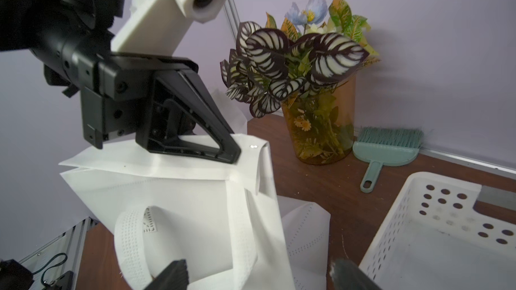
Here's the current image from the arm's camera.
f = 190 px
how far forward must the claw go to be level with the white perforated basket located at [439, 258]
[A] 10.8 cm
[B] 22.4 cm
A
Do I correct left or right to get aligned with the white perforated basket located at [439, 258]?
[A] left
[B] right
B
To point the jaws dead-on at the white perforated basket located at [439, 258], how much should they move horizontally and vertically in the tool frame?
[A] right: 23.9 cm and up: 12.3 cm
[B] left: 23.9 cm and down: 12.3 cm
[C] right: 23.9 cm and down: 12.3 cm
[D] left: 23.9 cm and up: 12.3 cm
C
